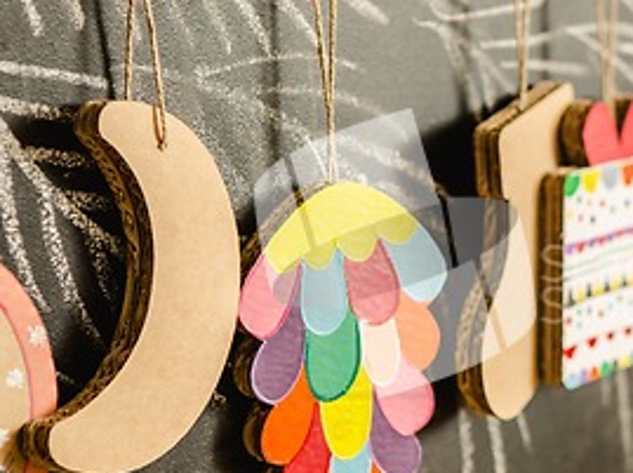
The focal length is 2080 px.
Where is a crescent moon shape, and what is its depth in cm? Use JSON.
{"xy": [154, 300], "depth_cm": 61.5}
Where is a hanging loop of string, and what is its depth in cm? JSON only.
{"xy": [151, 36], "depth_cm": 62.7}
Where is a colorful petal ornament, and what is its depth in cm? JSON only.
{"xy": [344, 356], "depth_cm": 66.0}
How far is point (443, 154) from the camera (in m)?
0.716
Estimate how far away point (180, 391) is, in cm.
62.3
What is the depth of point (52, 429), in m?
0.595
